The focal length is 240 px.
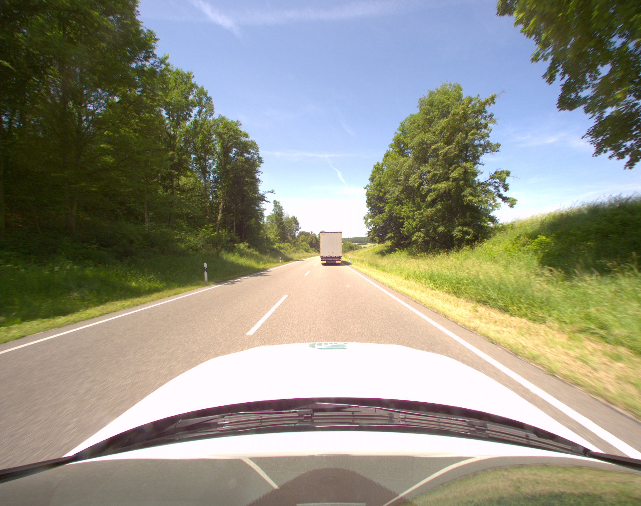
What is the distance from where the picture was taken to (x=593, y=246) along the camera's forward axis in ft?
26.9

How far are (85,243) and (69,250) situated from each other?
75.4 inches

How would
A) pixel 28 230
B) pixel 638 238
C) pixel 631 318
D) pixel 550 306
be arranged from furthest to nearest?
pixel 28 230, pixel 638 238, pixel 550 306, pixel 631 318

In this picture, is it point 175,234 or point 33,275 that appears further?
point 175,234

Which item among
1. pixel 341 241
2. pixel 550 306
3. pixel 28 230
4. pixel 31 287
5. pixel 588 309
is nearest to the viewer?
pixel 588 309

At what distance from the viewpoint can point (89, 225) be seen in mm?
17990

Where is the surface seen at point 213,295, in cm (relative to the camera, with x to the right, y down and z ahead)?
(-413, 162, 890)

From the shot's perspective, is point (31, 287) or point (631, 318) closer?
point (631, 318)

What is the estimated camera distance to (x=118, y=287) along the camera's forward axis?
11294 mm

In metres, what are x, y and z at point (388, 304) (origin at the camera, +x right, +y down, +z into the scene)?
(1.87, 1.53, 7.10)

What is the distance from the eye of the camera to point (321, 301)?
24.6 ft

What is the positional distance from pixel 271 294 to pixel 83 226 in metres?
19.1

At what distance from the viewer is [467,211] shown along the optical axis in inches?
859

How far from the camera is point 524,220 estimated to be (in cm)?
1976

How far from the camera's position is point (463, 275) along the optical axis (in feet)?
25.1

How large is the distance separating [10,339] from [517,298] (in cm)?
1057

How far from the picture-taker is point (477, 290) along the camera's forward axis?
7096 millimetres

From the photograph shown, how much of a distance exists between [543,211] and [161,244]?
3150cm

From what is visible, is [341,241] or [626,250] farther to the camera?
[341,241]

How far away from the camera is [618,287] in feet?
18.2

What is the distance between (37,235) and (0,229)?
4.91 ft

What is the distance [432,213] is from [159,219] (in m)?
29.2

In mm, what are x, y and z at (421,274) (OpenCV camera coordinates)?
(4616, 1057, 11439)
